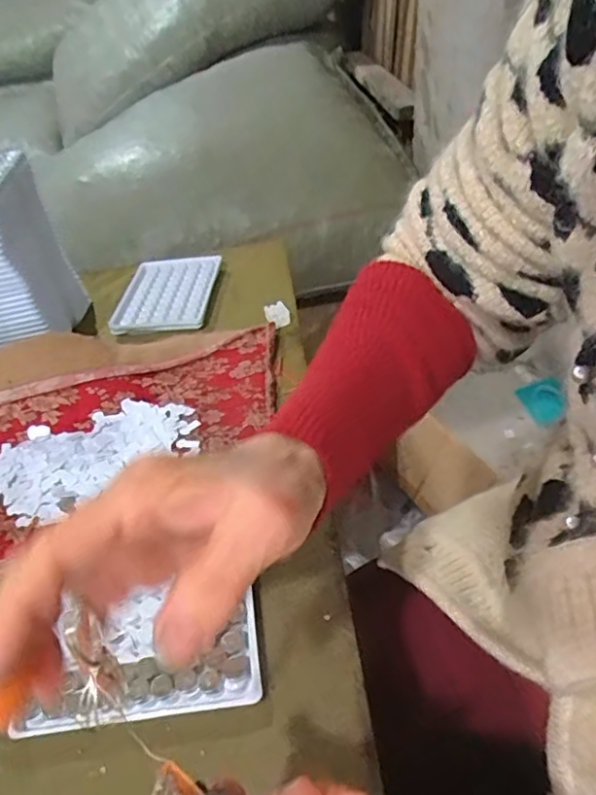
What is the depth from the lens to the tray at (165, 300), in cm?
58.1
